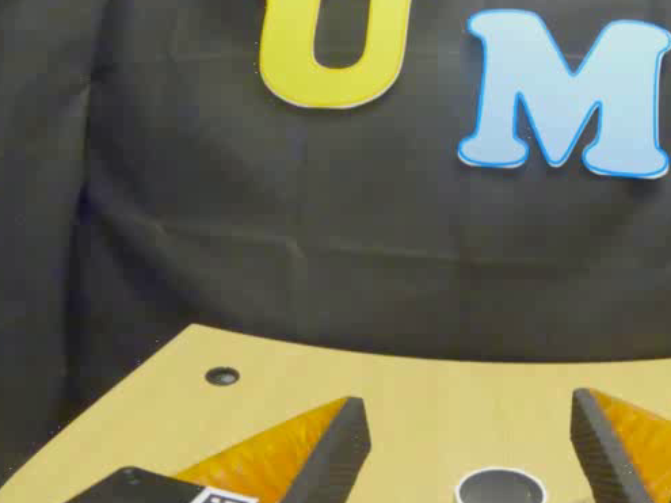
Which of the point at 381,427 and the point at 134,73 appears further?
the point at 134,73

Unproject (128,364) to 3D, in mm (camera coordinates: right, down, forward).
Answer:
(-611, 366, 1102)

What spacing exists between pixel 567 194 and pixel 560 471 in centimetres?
57.9

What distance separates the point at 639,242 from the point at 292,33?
0.909 m

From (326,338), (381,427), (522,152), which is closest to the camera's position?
(381,427)

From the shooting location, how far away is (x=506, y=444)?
21.75 inches

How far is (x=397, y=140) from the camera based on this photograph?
824 mm

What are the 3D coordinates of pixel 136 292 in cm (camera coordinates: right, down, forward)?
(-53.2, 13.0, 105.5)

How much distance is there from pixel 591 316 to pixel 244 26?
107.2cm

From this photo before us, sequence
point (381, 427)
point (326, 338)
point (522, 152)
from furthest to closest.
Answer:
1. point (326, 338)
2. point (522, 152)
3. point (381, 427)

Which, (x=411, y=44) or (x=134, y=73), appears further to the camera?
(x=134, y=73)

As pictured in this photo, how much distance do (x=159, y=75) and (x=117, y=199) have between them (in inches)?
14.43

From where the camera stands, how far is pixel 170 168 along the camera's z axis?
38.38 inches

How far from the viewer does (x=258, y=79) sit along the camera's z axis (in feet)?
2.918

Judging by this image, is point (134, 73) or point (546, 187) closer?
point (546, 187)

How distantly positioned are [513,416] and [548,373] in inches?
6.67

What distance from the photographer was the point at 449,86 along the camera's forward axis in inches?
30.72

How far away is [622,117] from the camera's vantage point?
0.673m

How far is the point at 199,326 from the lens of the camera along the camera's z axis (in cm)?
98.6

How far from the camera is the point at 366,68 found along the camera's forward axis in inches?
32.23

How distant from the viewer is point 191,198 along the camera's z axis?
3.173 ft

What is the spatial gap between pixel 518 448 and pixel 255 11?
1.123 meters

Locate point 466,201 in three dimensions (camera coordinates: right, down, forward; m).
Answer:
(0.253, -0.110, 0.805)
